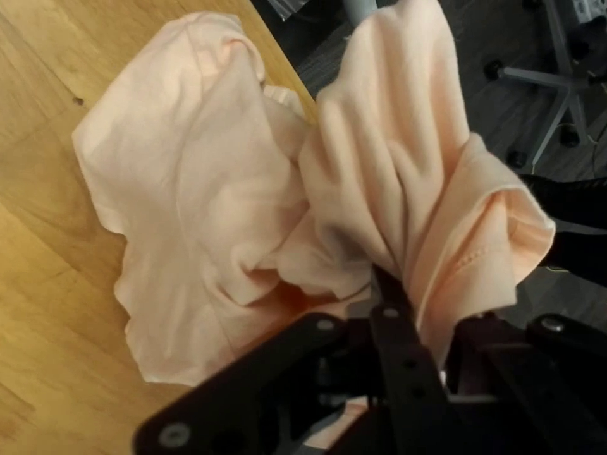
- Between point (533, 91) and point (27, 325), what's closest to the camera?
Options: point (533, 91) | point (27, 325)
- point (27, 325)
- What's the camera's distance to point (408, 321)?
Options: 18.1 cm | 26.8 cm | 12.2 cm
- 12.2 cm
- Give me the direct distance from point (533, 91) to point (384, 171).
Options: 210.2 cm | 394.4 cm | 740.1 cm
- 210.2 cm
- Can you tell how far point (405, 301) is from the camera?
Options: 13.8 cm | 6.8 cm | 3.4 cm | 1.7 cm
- 13.8 cm
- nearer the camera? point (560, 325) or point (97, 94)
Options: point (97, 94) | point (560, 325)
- point (560, 325)
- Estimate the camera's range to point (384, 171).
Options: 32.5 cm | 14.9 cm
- 14.9 cm
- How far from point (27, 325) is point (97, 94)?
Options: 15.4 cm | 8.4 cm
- 15.4 cm
